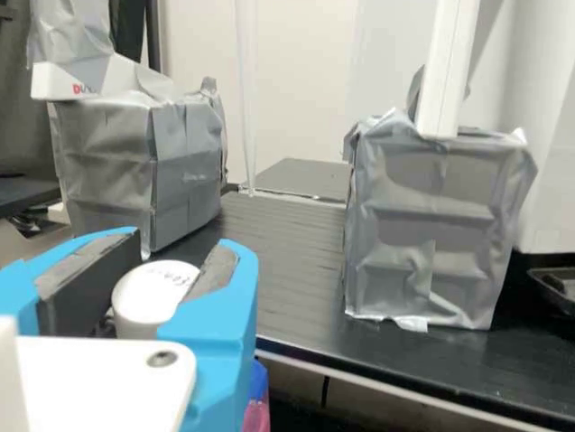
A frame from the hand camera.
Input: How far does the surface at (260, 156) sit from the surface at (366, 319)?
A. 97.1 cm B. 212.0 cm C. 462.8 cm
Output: A.
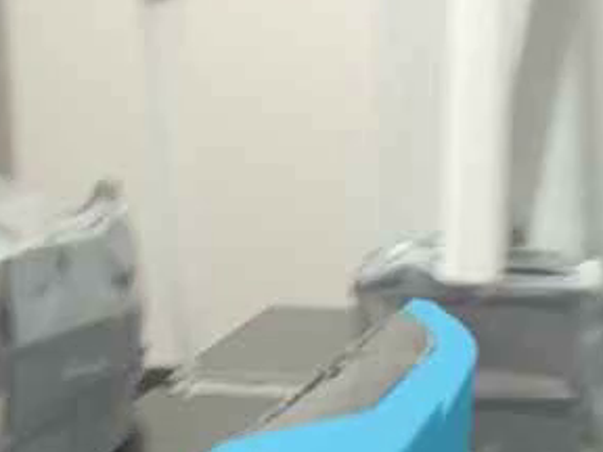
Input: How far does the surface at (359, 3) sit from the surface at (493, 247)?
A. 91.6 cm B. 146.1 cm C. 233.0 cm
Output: A.
